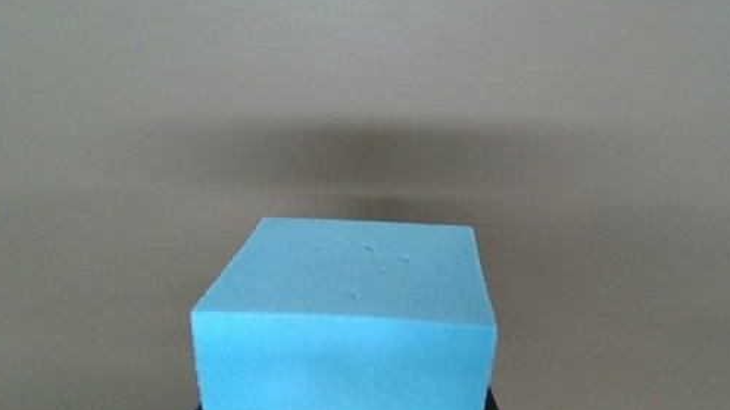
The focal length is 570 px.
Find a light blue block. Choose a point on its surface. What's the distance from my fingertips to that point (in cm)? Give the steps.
Where the fingertips would meet: at (354, 392), depth: about 16.4 cm
Light blue block: at (345, 335), depth: about 11.2 cm
Ahead = object depth - fingertip depth = 11.2 - 16.4 = -5.2 cm
Right of the fingertips: about 0.1 cm
Down from the fingertips: about -3.1 cm
Total distance = sqrt(ahead^2 + right^2 + down^2) = sqrt((-5.2)^2 + 0.1^2 + (-3.1)^2) = 6.1 cm
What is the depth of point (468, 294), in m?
0.124
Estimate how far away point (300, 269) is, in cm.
13.1
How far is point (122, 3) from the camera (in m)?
0.251
